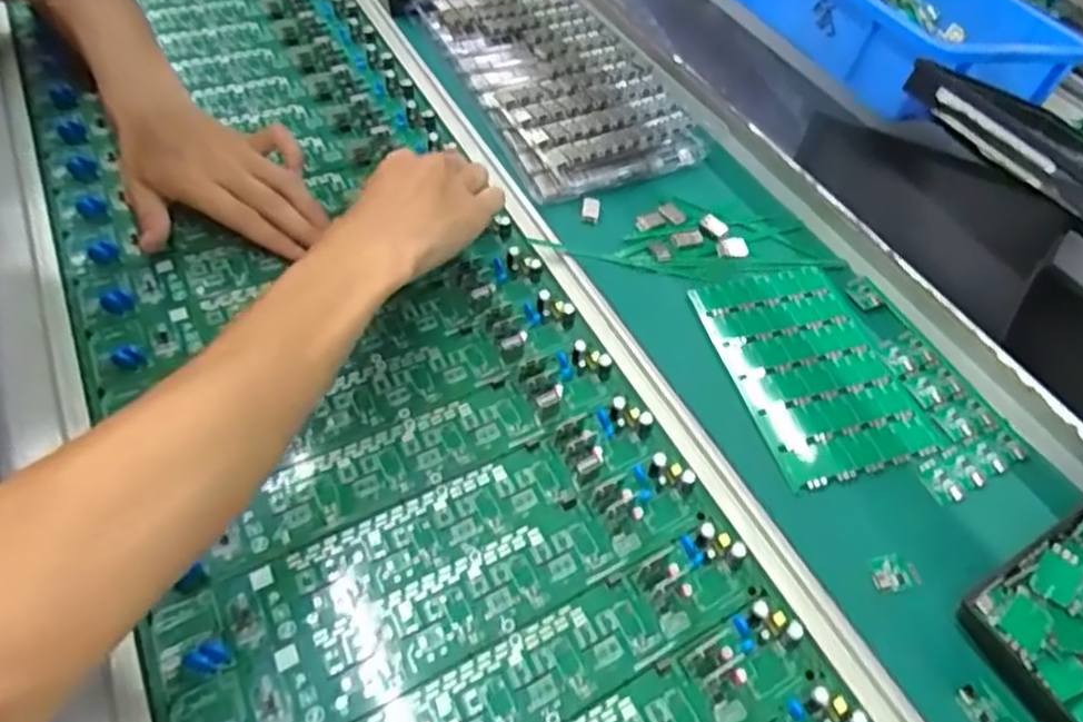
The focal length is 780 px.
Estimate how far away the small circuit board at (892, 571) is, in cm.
43.3
